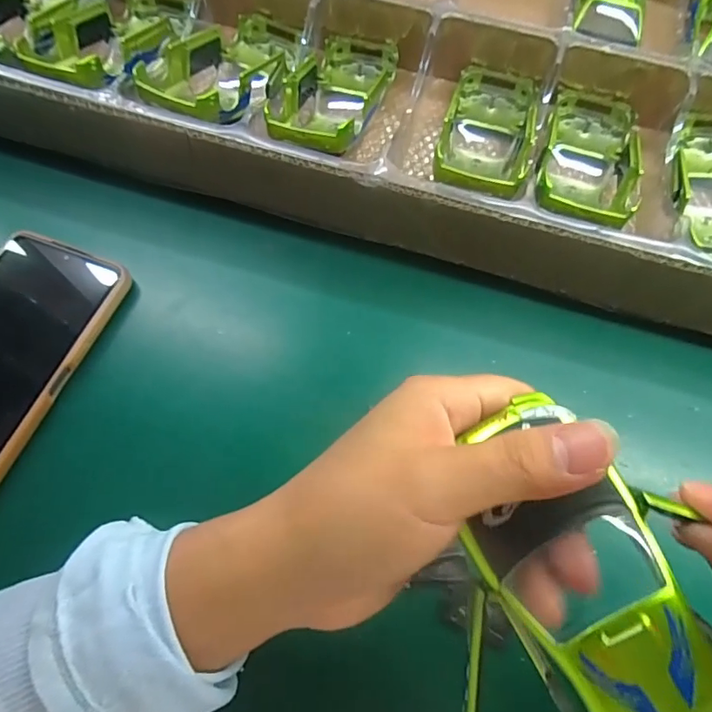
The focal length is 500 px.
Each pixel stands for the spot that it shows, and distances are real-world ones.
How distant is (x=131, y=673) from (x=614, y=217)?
28.3 cm

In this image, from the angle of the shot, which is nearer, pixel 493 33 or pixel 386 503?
pixel 386 503

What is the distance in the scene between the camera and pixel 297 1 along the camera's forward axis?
34.5 centimetres

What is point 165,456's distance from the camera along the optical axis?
26.4cm

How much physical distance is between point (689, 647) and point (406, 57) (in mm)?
360

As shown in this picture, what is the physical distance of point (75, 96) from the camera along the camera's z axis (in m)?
0.286

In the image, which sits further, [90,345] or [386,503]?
[90,345]

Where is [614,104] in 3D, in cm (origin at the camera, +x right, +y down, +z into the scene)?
(17.4, -16.9, 33.4)

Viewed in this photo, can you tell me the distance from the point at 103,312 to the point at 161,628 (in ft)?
0.595

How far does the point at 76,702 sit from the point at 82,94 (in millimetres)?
301

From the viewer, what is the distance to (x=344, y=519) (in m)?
0.136

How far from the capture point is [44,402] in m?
0.257

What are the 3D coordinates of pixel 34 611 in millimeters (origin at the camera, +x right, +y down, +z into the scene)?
(-108, 86, 168)

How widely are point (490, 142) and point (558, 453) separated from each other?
0.881 feet

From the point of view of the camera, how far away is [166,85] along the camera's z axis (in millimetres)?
314

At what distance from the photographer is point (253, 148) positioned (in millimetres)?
274

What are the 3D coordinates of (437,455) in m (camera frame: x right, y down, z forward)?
(0.022, 0.027, 0.135)

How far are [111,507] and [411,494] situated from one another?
18.3cm

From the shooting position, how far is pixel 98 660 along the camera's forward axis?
6.04 inches

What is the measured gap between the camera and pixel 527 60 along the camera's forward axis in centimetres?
33.0

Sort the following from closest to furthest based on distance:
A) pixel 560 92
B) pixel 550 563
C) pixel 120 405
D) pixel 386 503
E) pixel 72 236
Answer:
1. pixel 386 503
2. pixel 550 563
3. pixel 120 405
4. pixel 72 236
5. pixel 560 92

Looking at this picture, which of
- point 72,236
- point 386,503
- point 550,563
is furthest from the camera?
point 72,236

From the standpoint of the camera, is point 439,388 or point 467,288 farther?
point 467,288
